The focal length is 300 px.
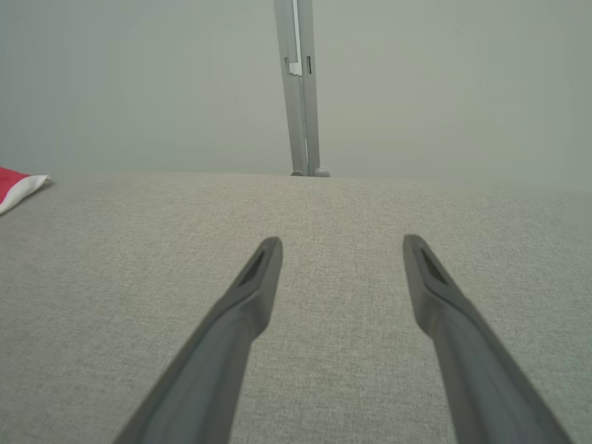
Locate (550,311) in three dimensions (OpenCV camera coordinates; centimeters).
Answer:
(19.3, 6.8, 20.8)

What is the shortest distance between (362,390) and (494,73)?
26.84 inches

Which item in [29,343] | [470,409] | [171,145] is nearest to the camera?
[470,409]

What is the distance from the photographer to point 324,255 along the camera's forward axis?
0.927 feet

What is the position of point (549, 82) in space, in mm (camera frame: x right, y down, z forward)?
(523, -288, 560)

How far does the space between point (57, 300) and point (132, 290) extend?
0.063 metres

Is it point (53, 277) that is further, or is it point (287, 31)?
point (287, 31)

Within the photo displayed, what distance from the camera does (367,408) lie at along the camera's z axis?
173 millimetres

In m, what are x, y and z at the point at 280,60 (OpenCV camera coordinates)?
(-0.033, -0.358, 0.680)

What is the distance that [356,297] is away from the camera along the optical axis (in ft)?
0.780

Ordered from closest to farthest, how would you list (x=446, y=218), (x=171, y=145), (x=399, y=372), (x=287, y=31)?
(x=399, y=372), (x=446, y=218), (x=287, y=31), (x=171, y=145)

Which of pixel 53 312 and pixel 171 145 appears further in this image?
pixel 171 145

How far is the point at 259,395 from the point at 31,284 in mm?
246

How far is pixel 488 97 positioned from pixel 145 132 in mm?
844

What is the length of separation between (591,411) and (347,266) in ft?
0.604

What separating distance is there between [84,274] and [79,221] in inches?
4.67

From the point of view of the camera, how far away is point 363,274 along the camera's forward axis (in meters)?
0.258

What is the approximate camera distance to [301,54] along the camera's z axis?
2.172ft

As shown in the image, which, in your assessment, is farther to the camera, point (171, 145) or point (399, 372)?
point (171, 145)

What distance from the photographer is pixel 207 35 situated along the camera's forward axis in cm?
69.0

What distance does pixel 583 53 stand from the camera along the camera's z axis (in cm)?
52.2

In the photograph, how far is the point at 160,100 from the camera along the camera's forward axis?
31.36 inches

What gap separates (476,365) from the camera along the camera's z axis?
60mm
